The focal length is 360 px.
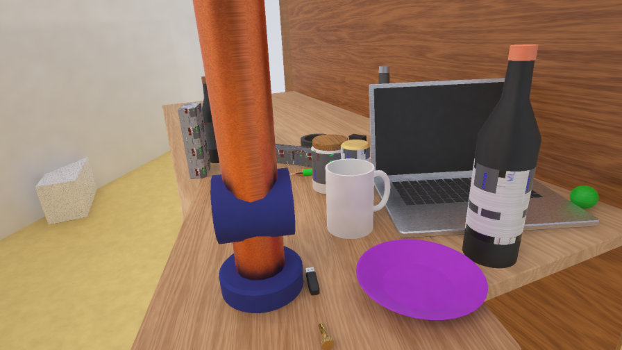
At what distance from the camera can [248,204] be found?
16.01 inches

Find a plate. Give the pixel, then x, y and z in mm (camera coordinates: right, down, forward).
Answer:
(422, 279), at (153, 143, 488)

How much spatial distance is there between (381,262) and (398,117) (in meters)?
0.373

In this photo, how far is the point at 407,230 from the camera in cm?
59.3

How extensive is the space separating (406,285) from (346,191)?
0.549 ft

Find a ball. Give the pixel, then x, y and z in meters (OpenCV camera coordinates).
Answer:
[584, 196], at (0.493, 0.039, 0.643)

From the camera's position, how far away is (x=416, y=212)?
0.649 m

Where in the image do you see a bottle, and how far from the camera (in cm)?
(504, 169), 46.0 cm

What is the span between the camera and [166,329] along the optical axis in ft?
1.409

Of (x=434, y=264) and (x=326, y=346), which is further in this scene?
(x=434, y=264)

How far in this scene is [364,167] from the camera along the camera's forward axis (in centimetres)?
61.9

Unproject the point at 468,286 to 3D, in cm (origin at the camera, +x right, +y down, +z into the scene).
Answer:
(20.4, 14.4, 45.9)

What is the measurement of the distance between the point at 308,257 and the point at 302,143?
57.0 centimetres

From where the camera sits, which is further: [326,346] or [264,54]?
[326,346]

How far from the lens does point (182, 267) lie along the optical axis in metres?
0.545

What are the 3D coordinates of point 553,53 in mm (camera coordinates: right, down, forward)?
(487, -245, 715)

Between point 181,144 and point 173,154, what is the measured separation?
11.1cm

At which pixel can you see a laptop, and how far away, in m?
[441,156], 0.792 m

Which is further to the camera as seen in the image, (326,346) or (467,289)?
(467,289)

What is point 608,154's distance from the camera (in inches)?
25.91

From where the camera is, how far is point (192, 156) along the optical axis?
0.865 m
